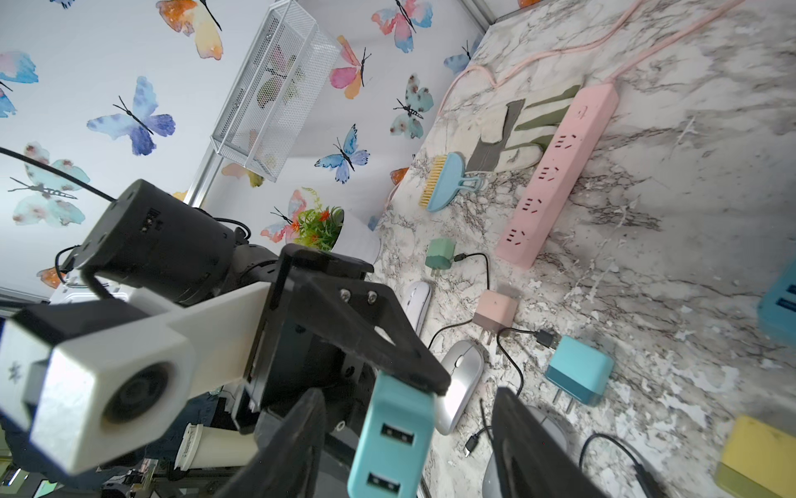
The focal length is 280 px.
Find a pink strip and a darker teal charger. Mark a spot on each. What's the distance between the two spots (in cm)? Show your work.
Pink strip: at (559, 172), depth ≈ 33.7 cm
Darker teal charger: at (578, 371), depth ≈ 24.8 cm
Difference in the image plane ≈ 19.0 cm
Depth difference = 33.7 - 24.8 = 8.9 cm
Distance = √(difference in the image plane² + depth difference²) = √(19.0² + 8.9²) = 21.0 cm
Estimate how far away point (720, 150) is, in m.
0.249
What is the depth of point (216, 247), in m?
0.165
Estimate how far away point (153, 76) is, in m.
0.538
